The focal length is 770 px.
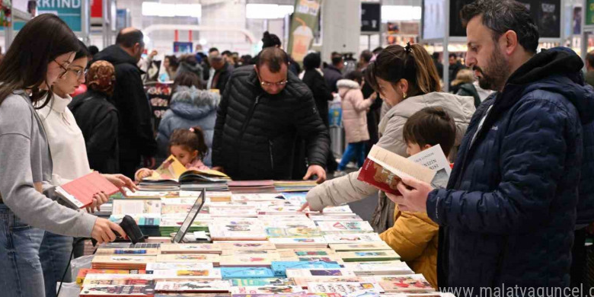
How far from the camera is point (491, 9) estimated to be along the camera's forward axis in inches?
86.6

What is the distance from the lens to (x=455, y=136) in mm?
3015

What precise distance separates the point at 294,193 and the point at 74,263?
4.12ft

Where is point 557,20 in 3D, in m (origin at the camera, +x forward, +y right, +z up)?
(7.01, 2.38, 1.18)

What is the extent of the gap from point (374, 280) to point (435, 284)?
647mm

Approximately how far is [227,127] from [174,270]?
7.46 ft

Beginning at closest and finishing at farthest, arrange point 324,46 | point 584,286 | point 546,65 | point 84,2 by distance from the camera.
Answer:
1. point 546,65
2. point 584,286
3. point 84,2
4. point 324,46

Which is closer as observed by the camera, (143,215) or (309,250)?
(309,250)

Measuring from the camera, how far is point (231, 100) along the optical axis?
461cm

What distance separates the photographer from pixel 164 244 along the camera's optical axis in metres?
2.81

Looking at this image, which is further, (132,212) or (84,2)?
(84,2)

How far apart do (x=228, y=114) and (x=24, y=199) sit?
7.66ft

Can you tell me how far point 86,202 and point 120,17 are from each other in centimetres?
2004

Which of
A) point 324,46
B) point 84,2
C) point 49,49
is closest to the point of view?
point 49,49

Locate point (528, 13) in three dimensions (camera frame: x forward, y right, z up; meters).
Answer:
(2.20, 0.67, 0.39)

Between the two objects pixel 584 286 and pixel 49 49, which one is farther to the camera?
pixel 584 286

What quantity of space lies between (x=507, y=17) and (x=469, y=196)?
1.70ft

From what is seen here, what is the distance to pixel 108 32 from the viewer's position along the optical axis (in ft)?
42.4

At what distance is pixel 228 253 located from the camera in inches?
106

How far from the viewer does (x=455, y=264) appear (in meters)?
2.34

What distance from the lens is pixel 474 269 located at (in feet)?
7.39

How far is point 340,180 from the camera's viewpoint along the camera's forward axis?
3301mm

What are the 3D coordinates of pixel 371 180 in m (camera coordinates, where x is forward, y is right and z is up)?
(2.47, 0.24, -0.10)
